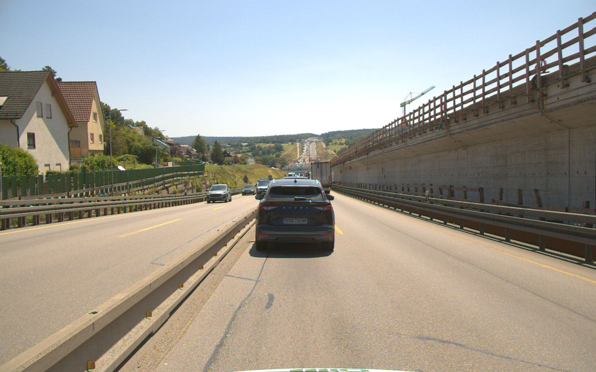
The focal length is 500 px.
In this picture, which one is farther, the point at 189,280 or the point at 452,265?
the point at 452,265

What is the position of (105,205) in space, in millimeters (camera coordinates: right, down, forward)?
(-9852, 1069, 24958)

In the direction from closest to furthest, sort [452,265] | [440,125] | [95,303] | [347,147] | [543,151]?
1. [95,303]
2. [452,265]
3. [543,151]
4. [440,125]
5. [347,147]

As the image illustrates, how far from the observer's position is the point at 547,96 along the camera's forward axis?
16712 millimetres

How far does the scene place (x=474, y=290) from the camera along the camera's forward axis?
727cm

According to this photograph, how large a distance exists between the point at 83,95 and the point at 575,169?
6227cm

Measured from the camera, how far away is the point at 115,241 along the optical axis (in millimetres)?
13409

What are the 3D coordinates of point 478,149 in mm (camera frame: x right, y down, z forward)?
(8966, -1614, 25653)

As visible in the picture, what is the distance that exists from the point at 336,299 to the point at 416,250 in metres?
5.47

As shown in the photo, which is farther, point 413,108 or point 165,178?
point 165,178

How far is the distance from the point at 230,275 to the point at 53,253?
16.3ft

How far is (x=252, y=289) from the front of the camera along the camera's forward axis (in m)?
7.29

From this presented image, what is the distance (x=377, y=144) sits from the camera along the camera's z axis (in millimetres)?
50576

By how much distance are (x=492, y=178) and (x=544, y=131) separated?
533cm

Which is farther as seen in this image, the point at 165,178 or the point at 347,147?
the point at 347,147

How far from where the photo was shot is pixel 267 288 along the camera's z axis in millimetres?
7350

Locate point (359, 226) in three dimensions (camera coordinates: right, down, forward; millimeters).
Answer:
(2033, 1488, 17867)

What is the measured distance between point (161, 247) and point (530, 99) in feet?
44.0

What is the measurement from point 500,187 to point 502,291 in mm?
17172

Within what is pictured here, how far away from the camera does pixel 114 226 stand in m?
18.3

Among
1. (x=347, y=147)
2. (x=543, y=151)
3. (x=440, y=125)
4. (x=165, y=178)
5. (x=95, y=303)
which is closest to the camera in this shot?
(x=95, y=303)

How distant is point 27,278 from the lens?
4.19 meters

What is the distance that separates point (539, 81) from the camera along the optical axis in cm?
1669
